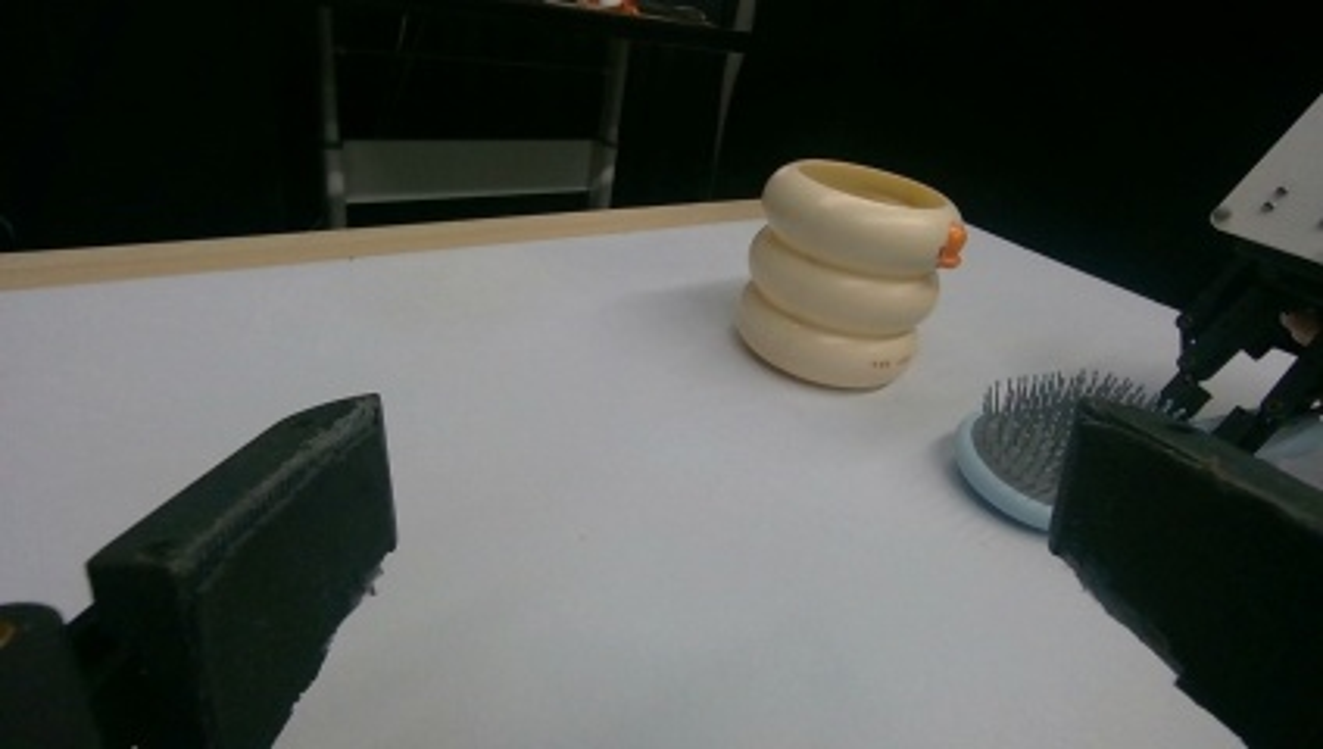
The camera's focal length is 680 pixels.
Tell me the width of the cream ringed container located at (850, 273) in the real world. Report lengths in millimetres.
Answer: 97 millimetres
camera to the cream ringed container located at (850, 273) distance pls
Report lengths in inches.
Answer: 12.9 inches
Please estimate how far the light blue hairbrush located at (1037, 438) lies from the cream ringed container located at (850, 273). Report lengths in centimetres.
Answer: 11.5 centimetres
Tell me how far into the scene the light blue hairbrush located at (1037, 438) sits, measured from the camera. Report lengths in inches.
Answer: 12.2 inches
